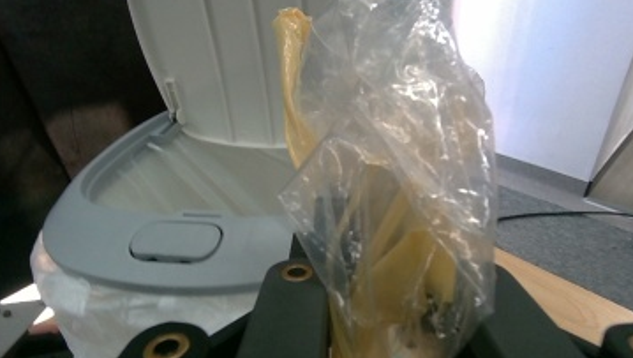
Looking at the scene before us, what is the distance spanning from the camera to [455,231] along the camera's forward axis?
0.067 m

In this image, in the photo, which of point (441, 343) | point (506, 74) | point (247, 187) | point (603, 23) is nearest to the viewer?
point (441, 343)

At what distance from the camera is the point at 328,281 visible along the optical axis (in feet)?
0.245

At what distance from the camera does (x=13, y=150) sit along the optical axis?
0.980 m

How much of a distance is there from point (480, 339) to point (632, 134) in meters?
2.460

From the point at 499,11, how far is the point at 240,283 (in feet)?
5.611

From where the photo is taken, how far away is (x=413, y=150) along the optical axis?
0.242 ft

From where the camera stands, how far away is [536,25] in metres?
1.430

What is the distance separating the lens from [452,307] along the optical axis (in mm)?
65

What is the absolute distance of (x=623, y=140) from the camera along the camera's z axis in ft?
5.765

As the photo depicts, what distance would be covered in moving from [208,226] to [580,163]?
5.765 feet

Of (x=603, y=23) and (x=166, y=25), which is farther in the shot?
(x=603, y=23)

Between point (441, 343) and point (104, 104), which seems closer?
point (441, 343)

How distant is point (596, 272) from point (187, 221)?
146.2 cm

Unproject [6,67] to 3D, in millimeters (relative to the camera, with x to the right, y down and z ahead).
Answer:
(-714, -255, 917)

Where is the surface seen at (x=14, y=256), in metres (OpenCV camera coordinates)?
(-0.818, 0.212, 1.065)

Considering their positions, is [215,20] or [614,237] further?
[614,237]

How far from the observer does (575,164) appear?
153.4 cm

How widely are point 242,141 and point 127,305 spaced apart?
0.552ft

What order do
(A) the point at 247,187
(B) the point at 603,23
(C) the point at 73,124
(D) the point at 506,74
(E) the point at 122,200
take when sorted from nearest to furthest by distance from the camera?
(E) the point at 122,200, (A) the point at 247,187, (C) the point at 73,124, (B) the point at 603,23, (D) the point at 506,74

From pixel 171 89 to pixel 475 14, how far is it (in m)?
1.626

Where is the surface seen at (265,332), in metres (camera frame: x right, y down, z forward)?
(-0.008, 0.024, 0.060)

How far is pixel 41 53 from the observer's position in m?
0.951
